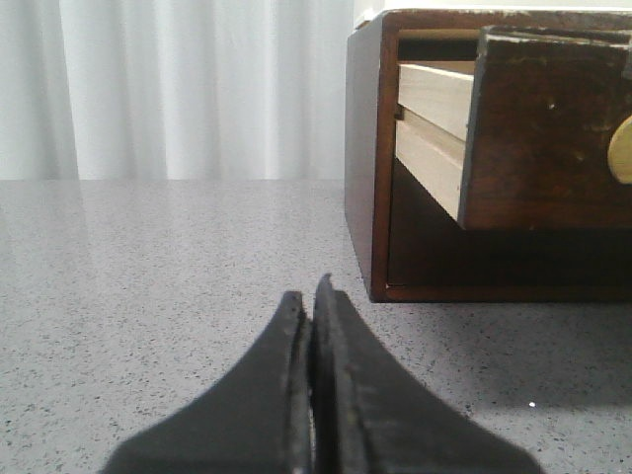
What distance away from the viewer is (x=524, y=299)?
0.372 m

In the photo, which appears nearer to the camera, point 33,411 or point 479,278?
point 33,411

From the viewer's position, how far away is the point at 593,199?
0.656 ft

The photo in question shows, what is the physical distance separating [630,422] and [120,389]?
272 mm

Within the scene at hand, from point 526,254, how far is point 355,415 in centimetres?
32.8

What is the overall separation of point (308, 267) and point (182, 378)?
17.9 centimetres

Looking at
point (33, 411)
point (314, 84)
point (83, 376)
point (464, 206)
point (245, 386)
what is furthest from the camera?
point (314, 84)

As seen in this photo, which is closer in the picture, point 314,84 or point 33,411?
point 33,411

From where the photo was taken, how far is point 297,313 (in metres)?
0.111

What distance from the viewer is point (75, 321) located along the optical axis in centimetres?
34.8

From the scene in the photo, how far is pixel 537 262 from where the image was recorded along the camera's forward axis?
36.3 cm

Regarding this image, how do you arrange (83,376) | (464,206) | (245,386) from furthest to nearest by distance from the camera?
(83,376), (464,206), (245,386)

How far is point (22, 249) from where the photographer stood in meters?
0.488

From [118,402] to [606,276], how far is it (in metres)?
0.345

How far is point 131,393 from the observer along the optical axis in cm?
27.1

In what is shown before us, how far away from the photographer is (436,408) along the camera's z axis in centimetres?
6.9

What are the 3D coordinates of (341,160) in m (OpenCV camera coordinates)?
(0.040, -0.089, 0.789)

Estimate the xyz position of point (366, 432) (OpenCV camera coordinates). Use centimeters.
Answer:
(0.6, 2.8, 6.3)

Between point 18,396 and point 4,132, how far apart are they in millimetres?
621

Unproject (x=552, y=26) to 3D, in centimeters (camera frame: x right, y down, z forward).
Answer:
(15.3, -12.3, 31.7)

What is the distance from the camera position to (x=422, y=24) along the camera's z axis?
12.32 inches

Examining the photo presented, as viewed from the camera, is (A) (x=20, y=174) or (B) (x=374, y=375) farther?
(A) (x=20, y=174)

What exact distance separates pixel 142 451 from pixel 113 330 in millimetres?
309
